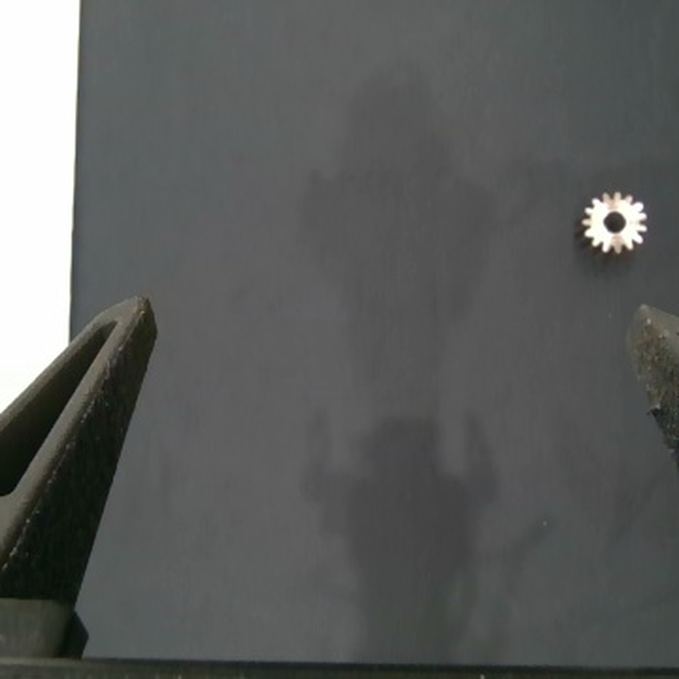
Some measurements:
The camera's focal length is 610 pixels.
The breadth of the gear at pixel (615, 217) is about 3.8 cm.
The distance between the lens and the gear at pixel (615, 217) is 41.6 cm.
